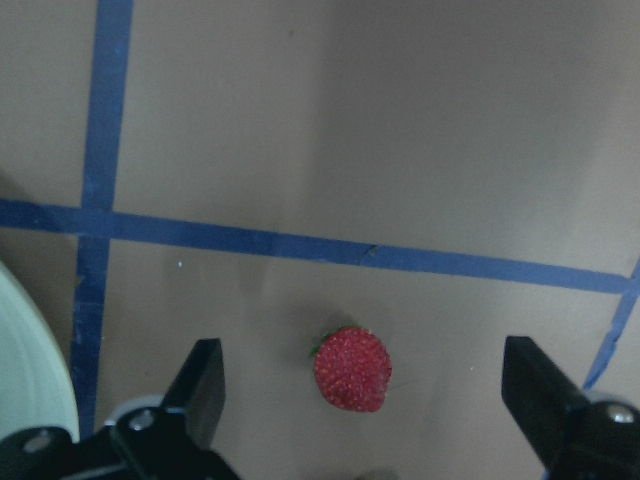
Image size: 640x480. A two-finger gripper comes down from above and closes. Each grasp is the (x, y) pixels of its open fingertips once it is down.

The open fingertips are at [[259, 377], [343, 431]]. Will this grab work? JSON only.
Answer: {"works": false, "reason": "misses"}

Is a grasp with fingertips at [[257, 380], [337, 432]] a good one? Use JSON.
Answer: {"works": false, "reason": "misses"}

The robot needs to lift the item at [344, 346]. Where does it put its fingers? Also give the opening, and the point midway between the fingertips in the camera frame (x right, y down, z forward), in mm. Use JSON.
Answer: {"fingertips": [[289, 387], [404, 329]], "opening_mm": 53, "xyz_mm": [8, 50, 194]}

